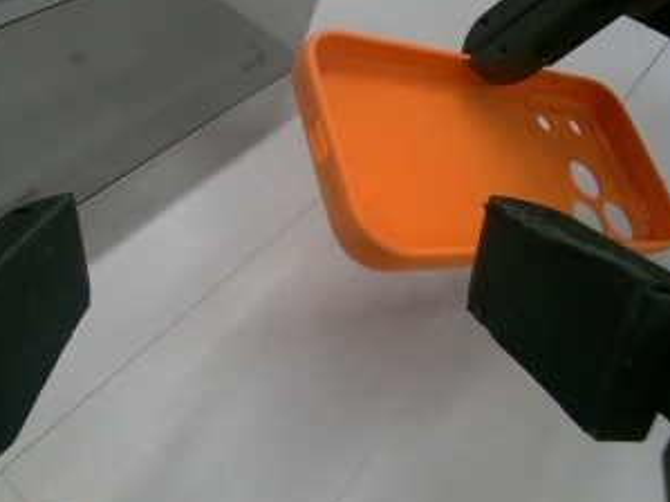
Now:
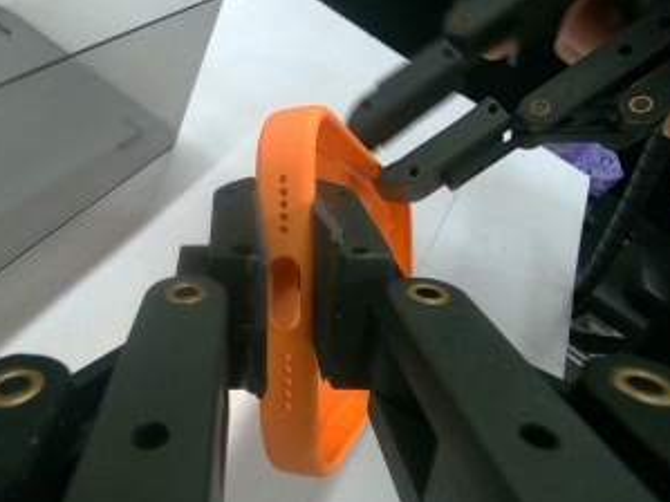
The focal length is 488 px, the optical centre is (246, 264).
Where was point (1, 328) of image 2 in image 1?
[136, 224]
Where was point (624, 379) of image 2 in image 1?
on the gripper
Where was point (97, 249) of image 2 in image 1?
[220, 162]
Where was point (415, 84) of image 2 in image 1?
out of view
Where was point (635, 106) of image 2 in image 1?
out of view
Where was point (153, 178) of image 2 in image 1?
[273, 99]
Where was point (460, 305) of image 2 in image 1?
on the gripper
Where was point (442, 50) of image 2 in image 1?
out of view
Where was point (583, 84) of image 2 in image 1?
out of view
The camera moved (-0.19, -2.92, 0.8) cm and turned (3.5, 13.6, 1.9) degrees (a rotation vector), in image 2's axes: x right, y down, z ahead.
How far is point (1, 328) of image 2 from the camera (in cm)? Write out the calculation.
Match in image 1: (136, 224)
Lens distortion: small
Without the rotation = (136, 224) rotated by (-3.5, -13.6, -1.9) degrees = (4, 258)
Shift in y = 258 - 328 = -70 px
Pixels from centre = 258 - 264 = -6 px
Depth = (focal length * move down - pixels from centre * move ahead) / shift = (488 * (-2.92) - (-6) * 0.8) / (-70) = (-1424.96 - (-4.8)) / (-70) = -1420.16 / (-70) = 20.3 cm
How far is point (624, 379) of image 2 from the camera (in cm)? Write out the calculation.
Match in image 1: it moves with the camera, so can't triangulate
Depth ~ 6.2 cm
